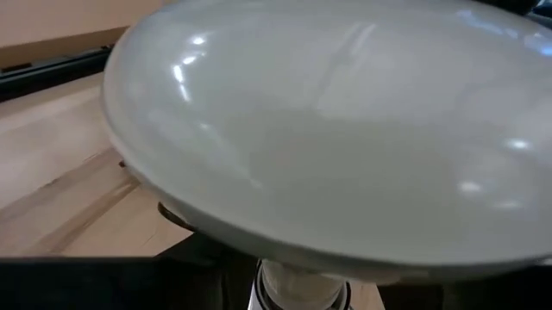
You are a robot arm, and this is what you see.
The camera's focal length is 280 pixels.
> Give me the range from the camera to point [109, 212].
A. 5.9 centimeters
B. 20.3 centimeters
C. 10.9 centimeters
B
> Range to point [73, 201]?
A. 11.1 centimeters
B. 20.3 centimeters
B
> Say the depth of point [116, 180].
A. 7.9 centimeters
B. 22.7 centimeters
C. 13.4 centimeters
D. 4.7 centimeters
B
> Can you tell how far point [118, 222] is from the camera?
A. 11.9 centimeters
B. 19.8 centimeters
B
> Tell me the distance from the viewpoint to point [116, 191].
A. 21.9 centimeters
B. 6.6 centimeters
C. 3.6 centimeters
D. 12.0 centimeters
A
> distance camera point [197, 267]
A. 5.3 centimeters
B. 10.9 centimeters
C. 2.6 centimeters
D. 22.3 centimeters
A
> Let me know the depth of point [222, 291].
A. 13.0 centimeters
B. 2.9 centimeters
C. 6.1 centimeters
C
